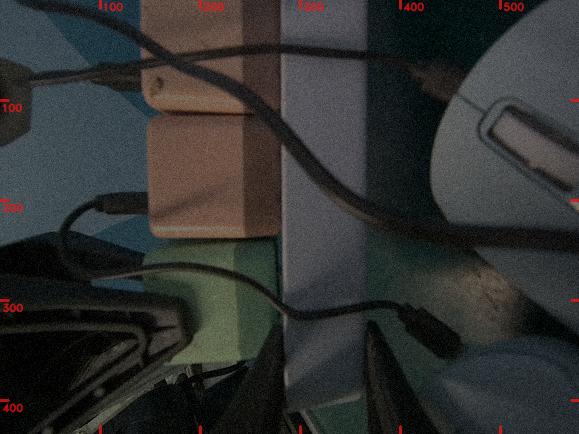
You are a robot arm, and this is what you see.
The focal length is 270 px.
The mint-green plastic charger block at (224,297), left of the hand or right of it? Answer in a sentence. With respect to the fingers, the mint-green plastic charger block at (224,297) is located on the left.
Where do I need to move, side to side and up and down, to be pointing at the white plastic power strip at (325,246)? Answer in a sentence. The lateral and vertical move bringing the gripper in line with the white plastic power strip at (325,246) is 0.1 inches right and 1.5 inches up.
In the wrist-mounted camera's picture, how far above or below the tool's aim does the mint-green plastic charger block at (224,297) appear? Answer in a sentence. In the gripper's frame, the mint-green plastic charger block at (224,297) sits relative to its pointing line, up or down, at 0.7 inches up.
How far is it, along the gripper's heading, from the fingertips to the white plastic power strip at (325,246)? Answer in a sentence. Ignoring sideways offset, the white plastic power strip at (325,246) is ahead of the fingertips along the approach axis by 0.2 inches.
